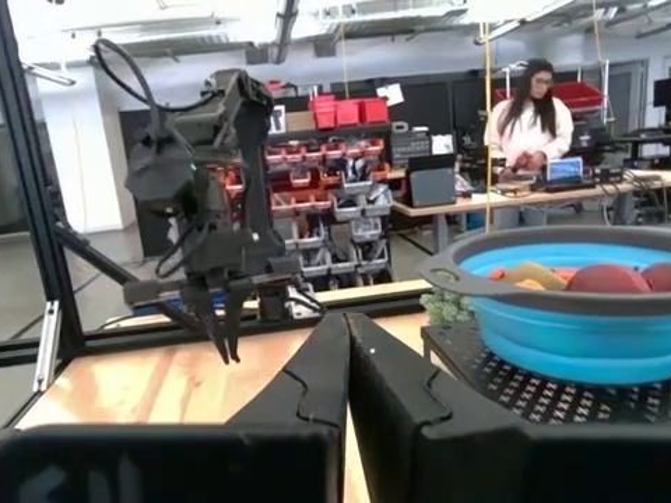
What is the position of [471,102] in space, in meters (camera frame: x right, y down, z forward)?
(1.467, -1.618, 5.062)

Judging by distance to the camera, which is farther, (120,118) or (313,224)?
(120,118)

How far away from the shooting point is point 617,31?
17.532 ft

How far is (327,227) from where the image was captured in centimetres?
258.9

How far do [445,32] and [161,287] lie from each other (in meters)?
5.614

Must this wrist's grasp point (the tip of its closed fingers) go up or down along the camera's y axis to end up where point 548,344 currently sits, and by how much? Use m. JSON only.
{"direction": "down", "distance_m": 0.043}

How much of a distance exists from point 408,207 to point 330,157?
51.1cm

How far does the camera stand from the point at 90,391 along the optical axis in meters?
0.641

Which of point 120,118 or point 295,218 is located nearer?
point 295,218

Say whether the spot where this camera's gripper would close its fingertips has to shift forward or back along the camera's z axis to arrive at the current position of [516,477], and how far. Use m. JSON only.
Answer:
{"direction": "back", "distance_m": 0.072}

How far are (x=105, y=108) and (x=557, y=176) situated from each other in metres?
4.509

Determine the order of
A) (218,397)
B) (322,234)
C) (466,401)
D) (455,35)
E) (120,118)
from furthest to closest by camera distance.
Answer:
(455,35) > (120,118) > (322,234) > (218,397) > (466,401)

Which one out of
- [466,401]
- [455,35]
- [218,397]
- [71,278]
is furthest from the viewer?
[455,35]

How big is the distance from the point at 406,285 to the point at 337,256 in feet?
5.422

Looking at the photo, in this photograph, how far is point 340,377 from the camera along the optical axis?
72 mm

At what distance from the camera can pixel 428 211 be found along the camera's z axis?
2.466 m

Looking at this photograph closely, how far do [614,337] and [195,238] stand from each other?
340 millimetres

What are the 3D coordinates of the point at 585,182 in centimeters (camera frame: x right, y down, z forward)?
(145.7, -40.6, 277.7)

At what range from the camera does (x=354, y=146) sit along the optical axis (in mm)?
2507

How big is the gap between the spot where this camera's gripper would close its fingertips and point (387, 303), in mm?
762

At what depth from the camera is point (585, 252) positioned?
43.4 cm

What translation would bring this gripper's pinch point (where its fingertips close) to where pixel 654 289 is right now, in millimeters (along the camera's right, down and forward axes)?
(205, 5, 200)

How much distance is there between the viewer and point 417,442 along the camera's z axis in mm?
59

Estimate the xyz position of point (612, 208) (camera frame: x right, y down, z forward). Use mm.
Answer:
(1751, -270, 3011)

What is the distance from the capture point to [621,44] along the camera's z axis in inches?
210.72

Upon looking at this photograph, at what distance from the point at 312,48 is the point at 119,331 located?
192.07 inches

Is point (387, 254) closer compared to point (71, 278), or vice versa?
point (71, 278)
